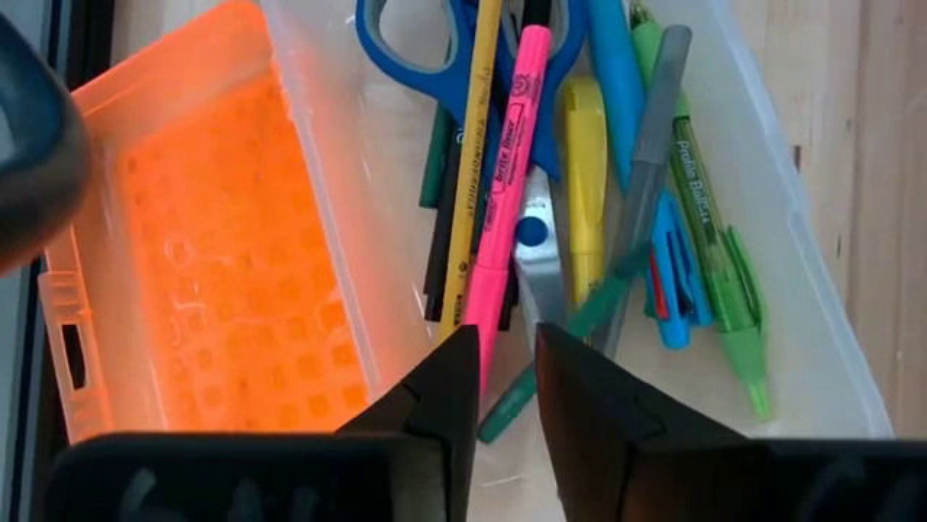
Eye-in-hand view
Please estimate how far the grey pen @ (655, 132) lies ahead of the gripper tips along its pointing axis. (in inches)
Projected onto the approach axis, the distance from the fingertips to the grey pen @ (655, 132) comes to 2.0 inches.
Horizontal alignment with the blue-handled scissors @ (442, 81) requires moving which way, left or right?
Horizontally, the blue-handled scissors @ (442, 81) is offset from the gripper to the left.
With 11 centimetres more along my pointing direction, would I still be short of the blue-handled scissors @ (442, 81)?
No
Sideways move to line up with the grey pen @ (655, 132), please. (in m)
In the left-right direction, the grey pen @ (655, 132) is displaced from the claw by 0.047 metres right.
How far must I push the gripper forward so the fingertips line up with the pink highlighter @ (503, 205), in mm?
Measured along the approach axis, the fingertips are short of the pink highlighter @ (503, 205) by 50 millimetres.
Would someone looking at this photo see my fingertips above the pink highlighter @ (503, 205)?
No.
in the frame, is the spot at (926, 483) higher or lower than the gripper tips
In the frame, the spot at (926, 483) appears lower than the gripper tips.
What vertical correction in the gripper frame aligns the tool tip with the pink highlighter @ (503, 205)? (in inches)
The TCP, moving up or down in the gripper frame to center on the pink highlighter @ (503, 205), needs to go 0.9 inches up.
